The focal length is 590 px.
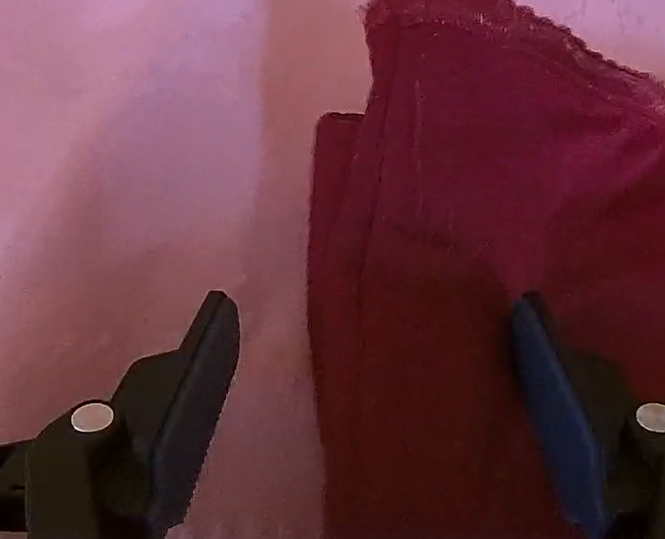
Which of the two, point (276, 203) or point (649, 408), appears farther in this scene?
point (276, 203)

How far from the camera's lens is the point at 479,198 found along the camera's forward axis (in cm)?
15.0

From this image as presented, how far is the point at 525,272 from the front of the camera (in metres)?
0.146

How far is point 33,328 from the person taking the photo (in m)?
0.143

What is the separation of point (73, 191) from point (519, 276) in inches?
5.01

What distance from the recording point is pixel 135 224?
0.160 m

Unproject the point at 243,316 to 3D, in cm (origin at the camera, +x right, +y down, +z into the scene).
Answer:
(-2.3, 1.3, 15.4)

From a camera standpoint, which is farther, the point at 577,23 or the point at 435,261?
the point at 577,23

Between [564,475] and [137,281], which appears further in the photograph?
[137,281]

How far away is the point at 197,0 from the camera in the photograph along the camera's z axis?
200 millimetres

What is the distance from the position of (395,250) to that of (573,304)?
51mm

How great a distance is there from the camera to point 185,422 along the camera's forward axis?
0.090 metres

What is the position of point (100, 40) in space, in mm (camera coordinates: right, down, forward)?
(-85, -78, 187)

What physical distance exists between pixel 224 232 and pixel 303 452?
64 mm

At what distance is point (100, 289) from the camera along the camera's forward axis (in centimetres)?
15.0

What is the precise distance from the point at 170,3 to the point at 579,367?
186 millimetres

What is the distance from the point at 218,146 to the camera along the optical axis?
0.174m

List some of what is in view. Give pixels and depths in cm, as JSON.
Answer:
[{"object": "red garment", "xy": [661, 287], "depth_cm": 15.1}]
